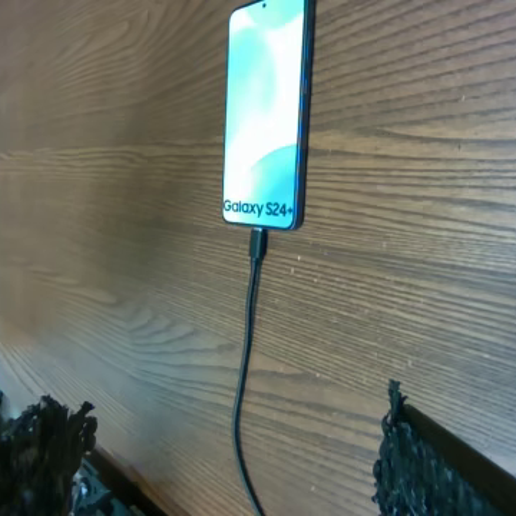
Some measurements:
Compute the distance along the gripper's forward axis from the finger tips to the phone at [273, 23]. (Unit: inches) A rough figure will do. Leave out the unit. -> 11
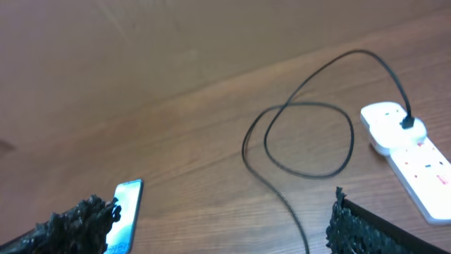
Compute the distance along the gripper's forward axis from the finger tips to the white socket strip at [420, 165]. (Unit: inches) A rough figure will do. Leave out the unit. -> 8
